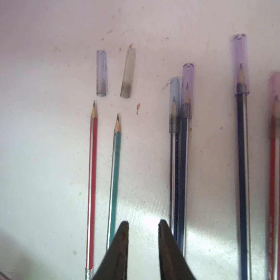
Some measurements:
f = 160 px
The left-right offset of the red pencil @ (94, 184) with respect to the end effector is fifty-seven millimetres left.
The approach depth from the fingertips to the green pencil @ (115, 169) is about seventy-two millimetres.
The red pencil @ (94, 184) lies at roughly one hundred seventy-three millimetres from the camera.
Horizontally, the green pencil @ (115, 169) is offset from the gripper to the left.
